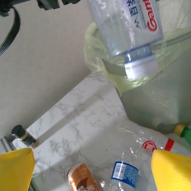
the bin near (171, 95) left-right relation to gripper - Right
left/right shift for the crushed red-labelled bottle near (151, 144) - Right 14 centimetres
the bin near (171, 95) depth along approach from fingertips - 23 centimetres
gripper move to the brown bottle near (82, 179) (L/R, U/D, F/B) - Left 3 centimetres, down 25 centimetres, forward 18 centimetres
gripper approach offset of the crushed red-labelled bottle near (151, 144) - 23 centimetres
